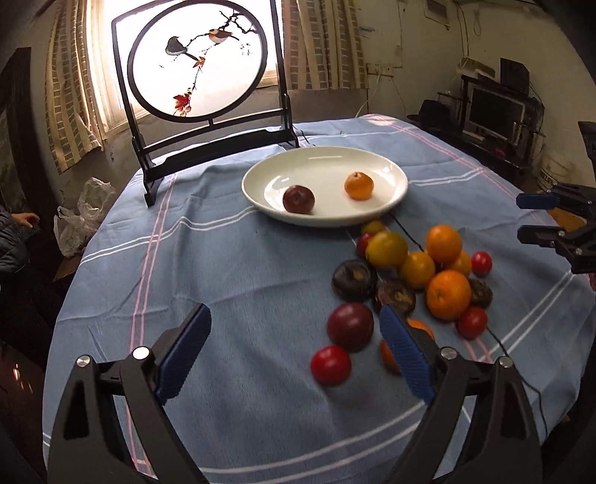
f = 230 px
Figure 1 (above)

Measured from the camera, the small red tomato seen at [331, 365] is 144 mm away.
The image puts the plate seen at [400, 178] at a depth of 318 mm.
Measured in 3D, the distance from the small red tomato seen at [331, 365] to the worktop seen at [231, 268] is 156 mm.
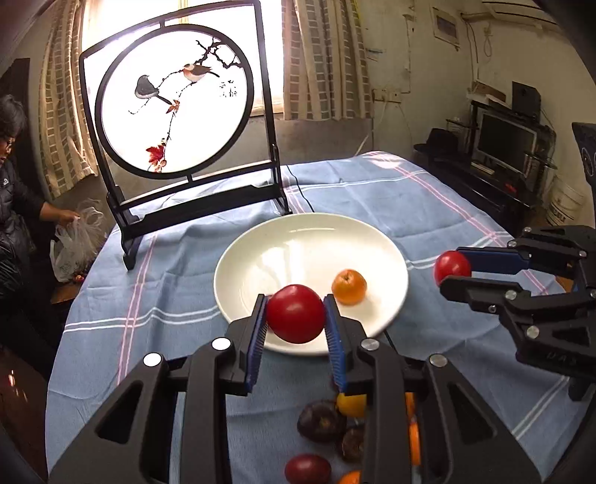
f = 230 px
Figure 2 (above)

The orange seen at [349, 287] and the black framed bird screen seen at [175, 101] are 408 mm apart.
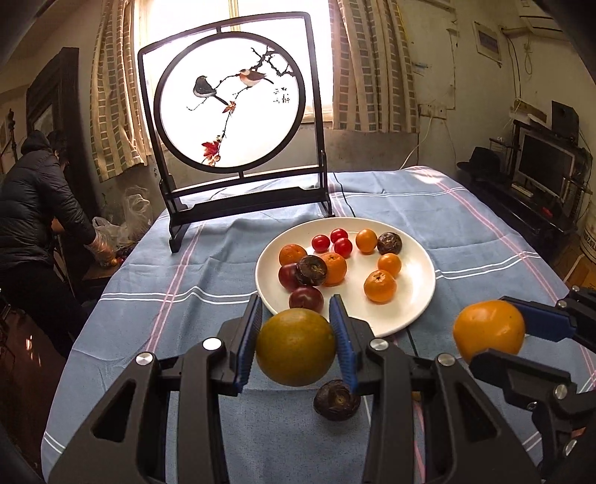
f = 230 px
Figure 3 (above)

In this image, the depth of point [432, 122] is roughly 977 mm.
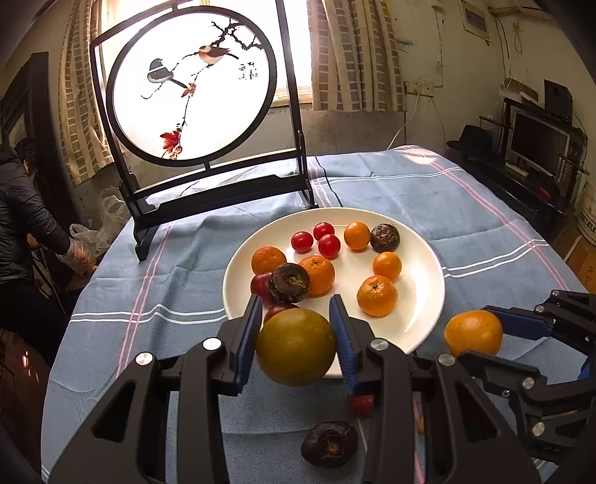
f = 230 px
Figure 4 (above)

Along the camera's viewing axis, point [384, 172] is 520 mm out.
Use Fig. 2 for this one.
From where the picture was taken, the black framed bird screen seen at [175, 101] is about 302 mm away.
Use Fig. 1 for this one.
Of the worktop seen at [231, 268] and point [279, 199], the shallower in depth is the worktop seen at [231, 268].
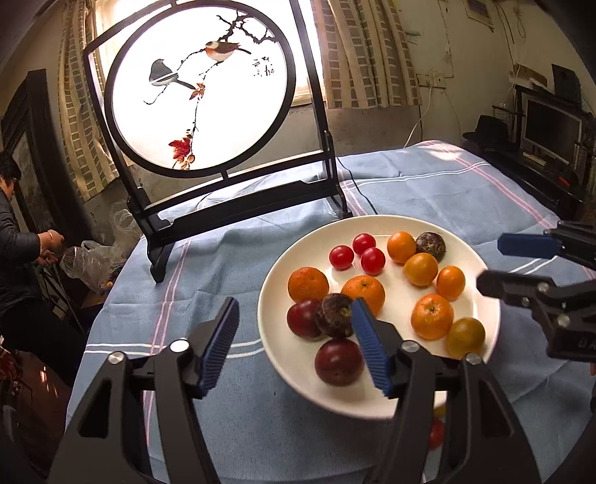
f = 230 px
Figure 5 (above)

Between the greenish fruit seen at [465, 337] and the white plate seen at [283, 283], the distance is 198 mm.
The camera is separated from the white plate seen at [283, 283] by 259 mm.
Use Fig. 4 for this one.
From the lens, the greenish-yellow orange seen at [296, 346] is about 86 mm away.
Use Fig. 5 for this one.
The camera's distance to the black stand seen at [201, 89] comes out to 257 mm.
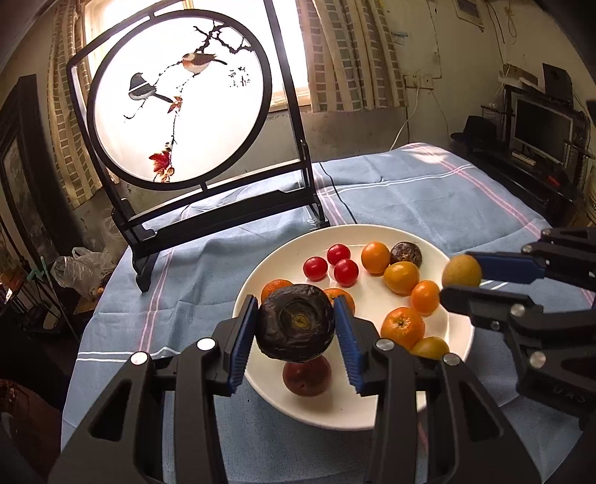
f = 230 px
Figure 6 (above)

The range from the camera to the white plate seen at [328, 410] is 155 mm.
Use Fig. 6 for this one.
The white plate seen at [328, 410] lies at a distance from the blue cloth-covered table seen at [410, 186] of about 440 mm.
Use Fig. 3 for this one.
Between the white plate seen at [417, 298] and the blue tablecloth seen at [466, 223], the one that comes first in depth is the white plate.
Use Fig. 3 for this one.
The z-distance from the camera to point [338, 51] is 713 mm.
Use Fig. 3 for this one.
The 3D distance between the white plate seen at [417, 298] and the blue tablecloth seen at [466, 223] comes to 297 mm.
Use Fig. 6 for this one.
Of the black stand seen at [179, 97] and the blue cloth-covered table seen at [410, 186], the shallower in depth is the black stand.
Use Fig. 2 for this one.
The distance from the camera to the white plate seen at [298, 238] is 381 mm.
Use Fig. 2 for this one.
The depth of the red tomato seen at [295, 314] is 103 mm.
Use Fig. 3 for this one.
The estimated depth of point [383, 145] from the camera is 1071 mm.
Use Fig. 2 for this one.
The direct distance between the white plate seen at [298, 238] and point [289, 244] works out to 19 mm.
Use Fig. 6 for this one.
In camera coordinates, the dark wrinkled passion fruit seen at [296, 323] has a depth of 111 mm.
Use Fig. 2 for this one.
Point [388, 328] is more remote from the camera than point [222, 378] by 178 mm.
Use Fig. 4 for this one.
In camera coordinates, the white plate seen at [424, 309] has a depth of 206 mm.
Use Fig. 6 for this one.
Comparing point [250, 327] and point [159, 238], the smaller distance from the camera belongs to point [250, 327].
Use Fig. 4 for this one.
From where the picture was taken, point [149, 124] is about 292 mm away.
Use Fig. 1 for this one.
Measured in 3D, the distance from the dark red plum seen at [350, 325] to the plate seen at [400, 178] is 259 mm.
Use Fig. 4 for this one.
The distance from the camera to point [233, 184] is 406 mm.
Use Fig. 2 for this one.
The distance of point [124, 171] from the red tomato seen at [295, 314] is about 1265 mm.
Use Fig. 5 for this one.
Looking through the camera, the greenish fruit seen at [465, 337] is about 136 mm away.
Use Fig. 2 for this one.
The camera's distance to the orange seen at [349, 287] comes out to 260 mm.
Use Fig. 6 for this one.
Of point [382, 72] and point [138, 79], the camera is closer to point [138, 79].
